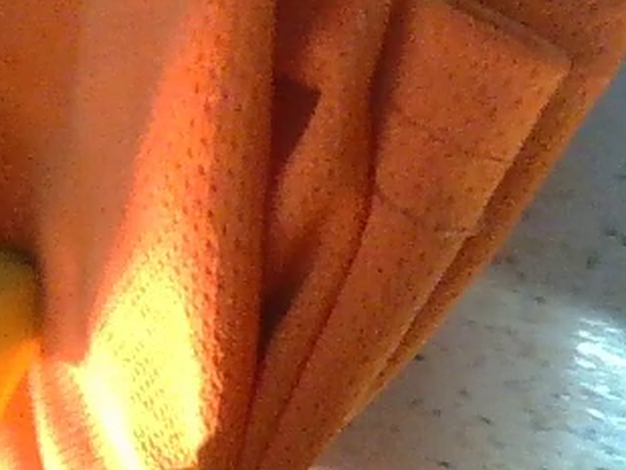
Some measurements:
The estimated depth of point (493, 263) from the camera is 11 cm.
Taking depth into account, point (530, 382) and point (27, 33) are 9 cm apart.
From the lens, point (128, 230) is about 10 cm away.
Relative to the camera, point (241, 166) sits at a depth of 8 cm.
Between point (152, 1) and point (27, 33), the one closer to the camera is point (152, 1).
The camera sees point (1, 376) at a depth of 13 cm.
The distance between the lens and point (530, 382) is 12 cm.
